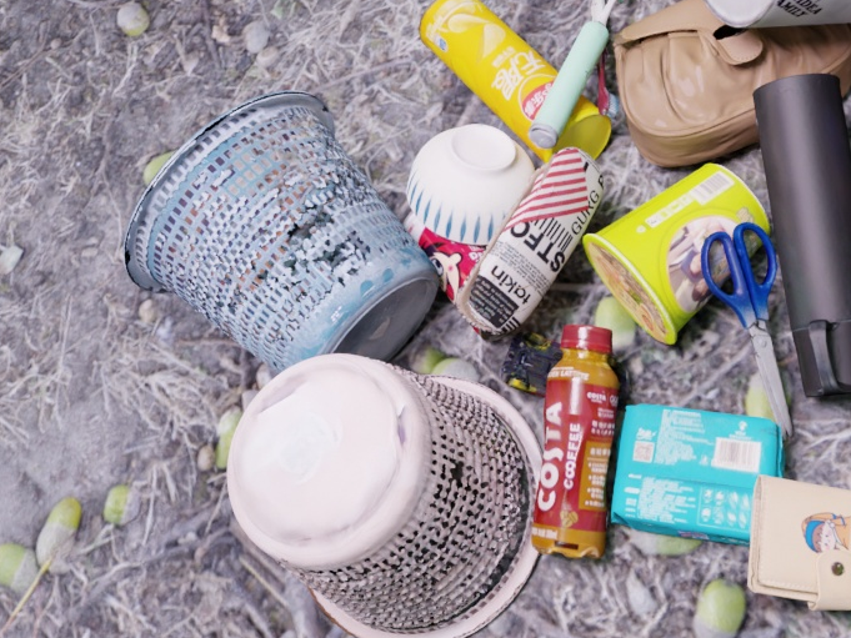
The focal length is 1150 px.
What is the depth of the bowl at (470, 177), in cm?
100.2
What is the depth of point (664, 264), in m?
0.872
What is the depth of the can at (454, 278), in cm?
100.4
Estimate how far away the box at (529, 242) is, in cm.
93.9
